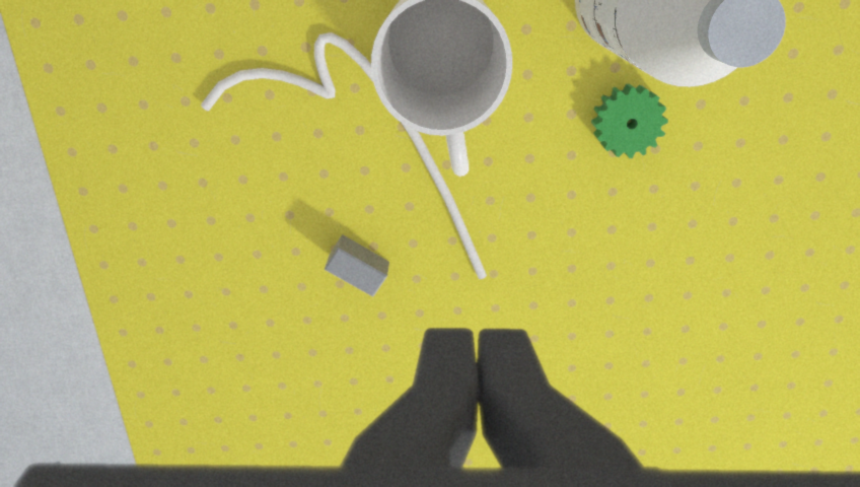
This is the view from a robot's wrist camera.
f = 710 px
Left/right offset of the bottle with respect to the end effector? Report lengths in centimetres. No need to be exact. Right: 10 cm.
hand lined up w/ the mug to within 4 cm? Yes.
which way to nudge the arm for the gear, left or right Right.
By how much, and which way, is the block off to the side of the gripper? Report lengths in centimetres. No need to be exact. Left: 6 cm.
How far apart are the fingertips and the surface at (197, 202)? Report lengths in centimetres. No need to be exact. 42 cm.
